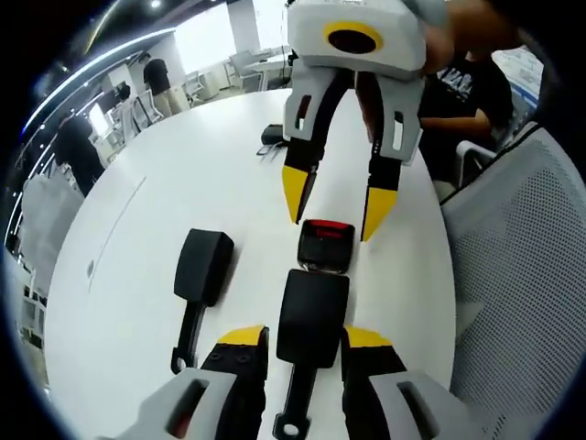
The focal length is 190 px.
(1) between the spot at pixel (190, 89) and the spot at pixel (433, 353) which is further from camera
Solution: the spot at pixel (190, 89)
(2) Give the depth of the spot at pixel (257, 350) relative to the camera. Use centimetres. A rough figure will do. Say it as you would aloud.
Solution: eight centimetres
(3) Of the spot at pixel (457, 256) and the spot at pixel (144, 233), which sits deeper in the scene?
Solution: the spot at pixel (144, 233)
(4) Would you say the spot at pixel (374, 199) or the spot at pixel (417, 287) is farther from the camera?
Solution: the spot at pixel (417, 287)
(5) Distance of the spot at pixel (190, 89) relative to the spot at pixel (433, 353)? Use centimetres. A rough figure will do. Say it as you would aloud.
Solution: four hundred twenty-eight centimetres
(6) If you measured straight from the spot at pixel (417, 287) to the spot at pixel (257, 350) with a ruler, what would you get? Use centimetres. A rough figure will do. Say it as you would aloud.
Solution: sixteen centimetres
